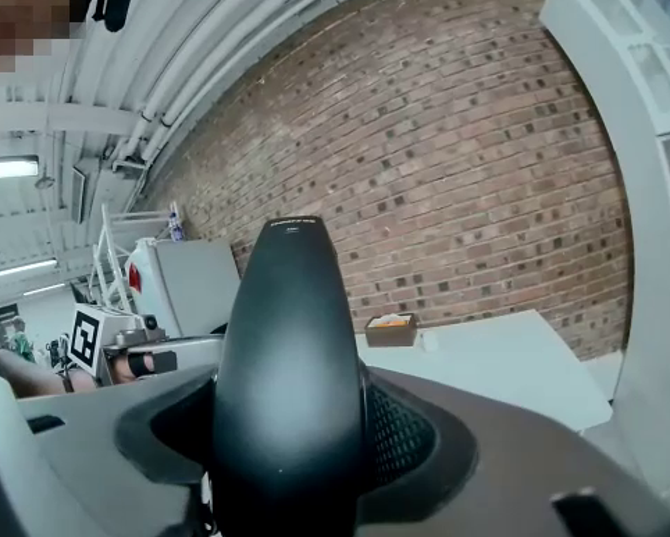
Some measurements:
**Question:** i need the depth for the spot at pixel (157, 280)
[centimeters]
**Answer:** I'd estimate 78.8 centimeters.

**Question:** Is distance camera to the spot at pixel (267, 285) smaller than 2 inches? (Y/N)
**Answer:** N

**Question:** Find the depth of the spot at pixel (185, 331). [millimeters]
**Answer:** About 859 millimeters.

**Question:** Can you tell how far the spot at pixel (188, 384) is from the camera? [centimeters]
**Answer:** Approximately 6.8 centimeters.

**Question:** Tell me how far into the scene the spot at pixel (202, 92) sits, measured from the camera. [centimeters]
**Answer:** 95.6 centimeters.

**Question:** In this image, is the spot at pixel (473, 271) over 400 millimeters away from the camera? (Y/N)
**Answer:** Y

